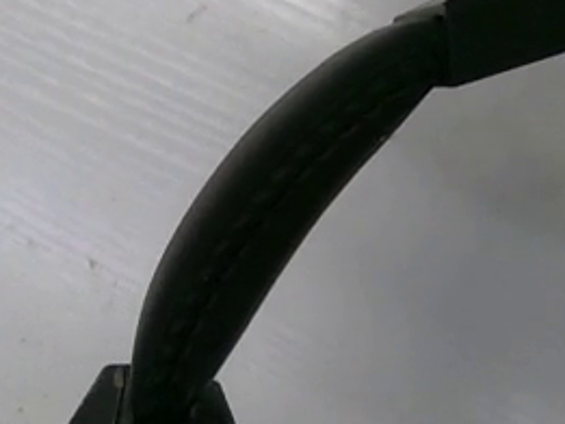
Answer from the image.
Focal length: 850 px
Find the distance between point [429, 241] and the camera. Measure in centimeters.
30.0 cm from the camera.
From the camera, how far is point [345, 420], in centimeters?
Roughly 32.0 cm from the viewpoint.
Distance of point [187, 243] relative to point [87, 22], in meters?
approx 0.201 m
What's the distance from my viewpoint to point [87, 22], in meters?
Estimated at 0.295 m.
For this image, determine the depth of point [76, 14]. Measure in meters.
That's 0.295 m.
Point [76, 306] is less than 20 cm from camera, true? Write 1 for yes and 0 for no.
0
